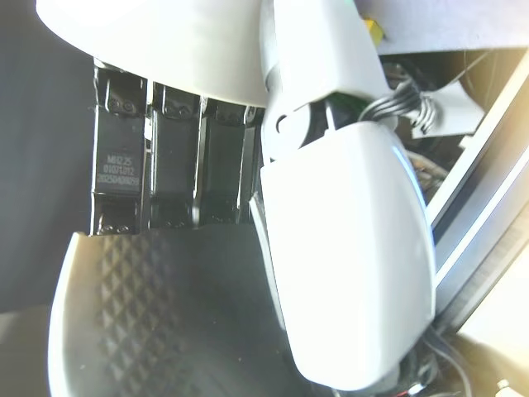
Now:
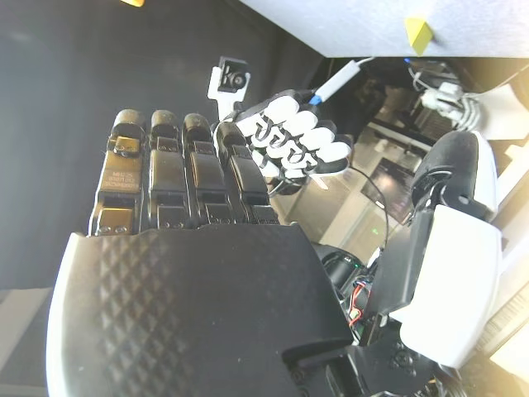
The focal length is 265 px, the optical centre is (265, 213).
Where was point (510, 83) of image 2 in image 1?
[460, 80]
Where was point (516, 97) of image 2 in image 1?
[465, 93]
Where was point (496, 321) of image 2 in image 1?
[462, 295]
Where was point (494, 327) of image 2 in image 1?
[461, 301]
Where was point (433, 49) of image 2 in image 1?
[385, 46]
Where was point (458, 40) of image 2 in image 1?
[406, 36]
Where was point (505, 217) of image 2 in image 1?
[462, 199]
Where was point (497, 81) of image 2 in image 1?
[448, 79]
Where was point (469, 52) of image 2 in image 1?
[416, 48]
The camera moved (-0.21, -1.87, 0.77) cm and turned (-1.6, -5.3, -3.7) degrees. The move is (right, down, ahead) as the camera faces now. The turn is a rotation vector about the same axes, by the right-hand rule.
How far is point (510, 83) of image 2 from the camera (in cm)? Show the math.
In image 1: (460, 80)
Lens distortion: too large to triangulate
Depth ≈ 74.5 cm
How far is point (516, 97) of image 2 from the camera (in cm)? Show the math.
In image 1: (465, 93)
Lens distortion: too large to triangulate
Depth ≈ 76.7 cm
